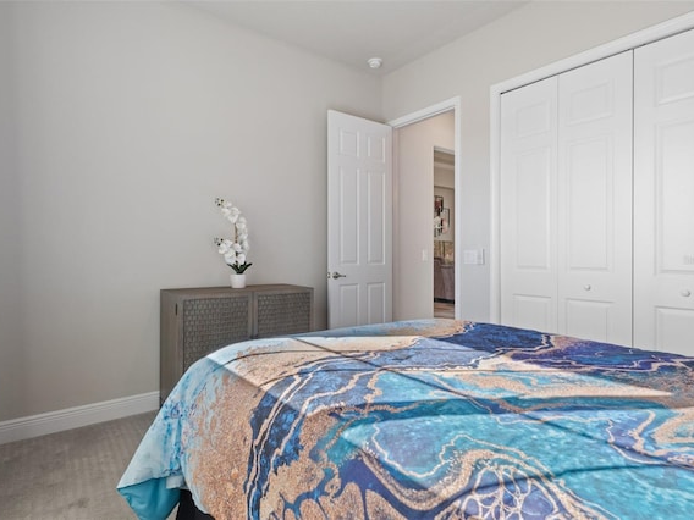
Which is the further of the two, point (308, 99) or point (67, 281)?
point (308, 99)

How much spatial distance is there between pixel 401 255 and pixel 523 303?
57.6 inches

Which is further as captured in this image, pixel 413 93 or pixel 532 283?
pixel 413 93

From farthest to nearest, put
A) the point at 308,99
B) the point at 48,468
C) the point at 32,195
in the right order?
the point at 308,99 → the point at 32,195 → the point at 48,468

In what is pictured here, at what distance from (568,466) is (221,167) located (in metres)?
2.99

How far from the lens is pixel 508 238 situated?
3152 mm

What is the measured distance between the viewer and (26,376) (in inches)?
95.2

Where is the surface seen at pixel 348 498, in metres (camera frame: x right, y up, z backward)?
(0.00, -0.38, -0.69)

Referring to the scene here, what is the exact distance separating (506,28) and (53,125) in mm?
3063

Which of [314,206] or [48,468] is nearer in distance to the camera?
[48,468]

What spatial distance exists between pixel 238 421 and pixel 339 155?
294 cm

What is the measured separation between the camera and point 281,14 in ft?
10.1

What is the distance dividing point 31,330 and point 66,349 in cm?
22

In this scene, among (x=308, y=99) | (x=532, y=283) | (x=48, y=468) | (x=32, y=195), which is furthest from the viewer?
(x=308, y=99)

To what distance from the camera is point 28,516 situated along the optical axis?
1.66m

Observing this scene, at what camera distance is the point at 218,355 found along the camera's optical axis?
4.29 feet

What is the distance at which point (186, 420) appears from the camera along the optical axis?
122cm

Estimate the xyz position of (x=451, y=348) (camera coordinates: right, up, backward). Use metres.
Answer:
(0.32, -0.27, -1.33)

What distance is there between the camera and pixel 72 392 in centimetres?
257

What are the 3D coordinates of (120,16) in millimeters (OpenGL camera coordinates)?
(-1446, 1554, -2719)

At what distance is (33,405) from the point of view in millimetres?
2437

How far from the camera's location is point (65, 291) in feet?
8.33

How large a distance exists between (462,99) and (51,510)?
3536 mm
